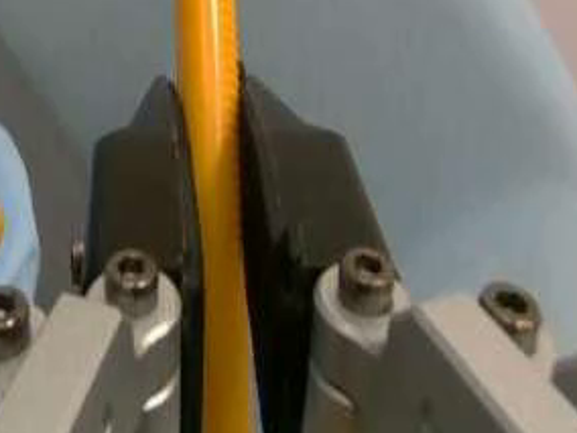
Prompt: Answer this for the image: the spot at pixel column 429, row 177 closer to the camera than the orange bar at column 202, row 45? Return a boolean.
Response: false

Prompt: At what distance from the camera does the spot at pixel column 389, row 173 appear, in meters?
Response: 0.592 m.

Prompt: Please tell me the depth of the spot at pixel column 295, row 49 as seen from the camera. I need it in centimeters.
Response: The camera is 56.8 cm from the spot at pixel column 295, row 49.

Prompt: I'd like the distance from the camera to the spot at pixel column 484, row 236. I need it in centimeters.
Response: That's 59.5 cm.

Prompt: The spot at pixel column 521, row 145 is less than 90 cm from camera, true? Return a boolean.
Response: true

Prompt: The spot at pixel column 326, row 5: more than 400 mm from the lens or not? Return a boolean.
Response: true

